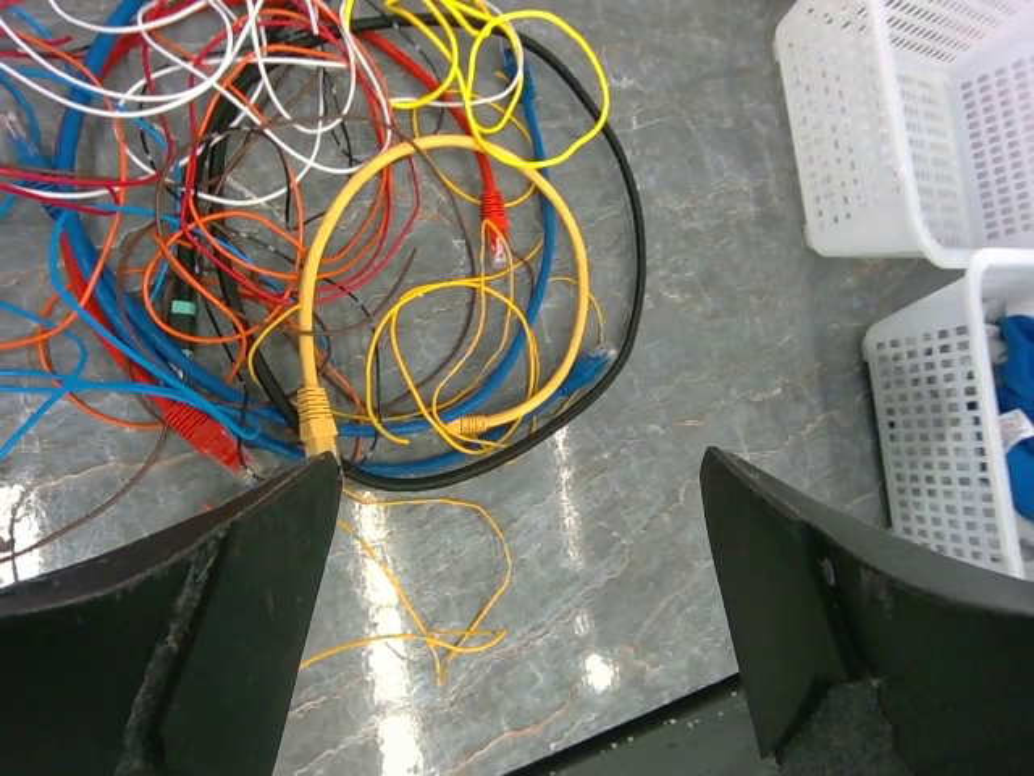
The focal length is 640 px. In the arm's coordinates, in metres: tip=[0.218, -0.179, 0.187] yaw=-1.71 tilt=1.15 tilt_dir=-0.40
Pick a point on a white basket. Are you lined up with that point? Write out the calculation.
White basket: pixel (870, 63)
Where the gripper would land if lowered vertically: (336, 494)
Error right in the image ≈ 0.300 m
Error up in the image ≈ 0.277 m
Image right, in the arm's axes = (cos(yaw), sin(yaw)) = (cos(-1.71), sin(-1.71)) = (-0.139, -0.990)
Image up, in the arm's axes = (-sin(yaw), cos(yaw)) = (0.990, -0.139)
Move = error right * image right + error up * image up = 0.300 * (-0.139, -0.990) + 0.277 * (0.990, -0.139) = (0.233, -0.336) m
Target = tip + move = (0.218, -0.179) + (0.233, -0.336) = (0.451, -0.515) m
Length of the move = sqrt(0.233^2 + (-0.336)^2) = 0.409 m
Lined up (within 0.02 m)? 0.409 >= 0.02, so no
